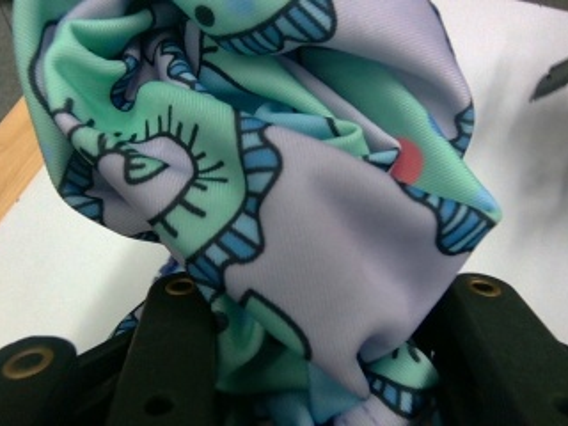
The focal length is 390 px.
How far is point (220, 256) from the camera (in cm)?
6.3
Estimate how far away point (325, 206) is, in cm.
6.0
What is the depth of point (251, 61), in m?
0.069
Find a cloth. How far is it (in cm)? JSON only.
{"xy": [252, 125], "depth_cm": 6.0}
